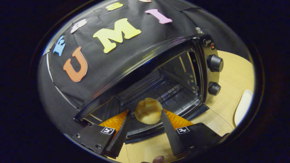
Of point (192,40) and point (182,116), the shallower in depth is point (192,40).
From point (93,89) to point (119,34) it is 528 mm.
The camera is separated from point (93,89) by 457 mm.
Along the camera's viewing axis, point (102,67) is 490 mm out.
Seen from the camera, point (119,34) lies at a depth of 429 mm.
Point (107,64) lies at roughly 492 mm from the camera.
